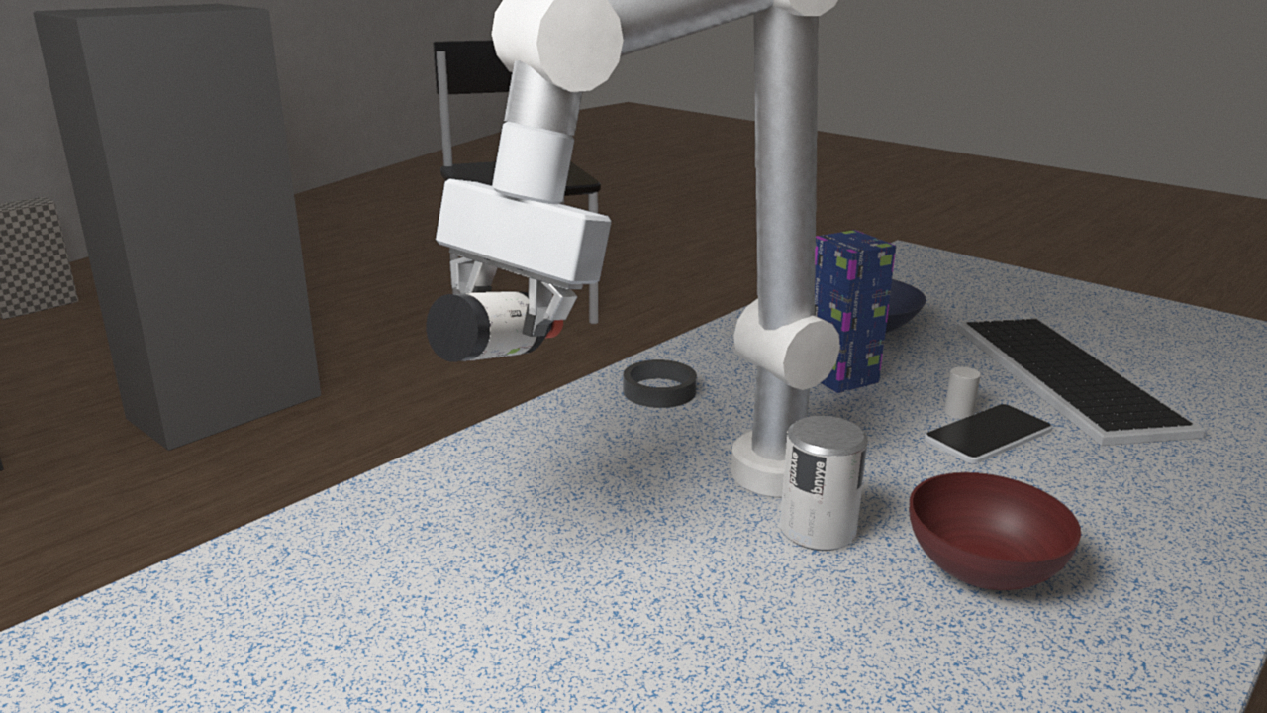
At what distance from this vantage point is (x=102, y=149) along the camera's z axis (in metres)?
2.022

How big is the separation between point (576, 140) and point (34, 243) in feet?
11.141

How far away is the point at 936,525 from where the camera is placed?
3.002 feet

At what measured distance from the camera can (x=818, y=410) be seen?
46.18 inches

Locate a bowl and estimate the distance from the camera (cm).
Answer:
[992,529], 91.9 cm

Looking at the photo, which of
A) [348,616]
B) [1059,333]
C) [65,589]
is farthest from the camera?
[65,589]

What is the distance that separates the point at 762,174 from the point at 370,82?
4.531 meters

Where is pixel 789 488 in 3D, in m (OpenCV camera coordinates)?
(0.147, 0.125, 0.897)

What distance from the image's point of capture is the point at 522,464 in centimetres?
104.4

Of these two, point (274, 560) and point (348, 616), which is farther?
point (274, 560)

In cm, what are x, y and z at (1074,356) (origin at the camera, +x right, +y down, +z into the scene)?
(59.8, 0.1, 129.0)

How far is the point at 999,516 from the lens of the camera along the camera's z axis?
3.022 feet

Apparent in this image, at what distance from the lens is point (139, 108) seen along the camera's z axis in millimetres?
2045

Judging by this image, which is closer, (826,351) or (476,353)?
(476,353)

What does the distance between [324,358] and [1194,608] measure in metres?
2.452

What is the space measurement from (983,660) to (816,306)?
551 mm

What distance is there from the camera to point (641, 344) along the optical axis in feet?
9.697

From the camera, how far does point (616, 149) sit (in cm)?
568.5
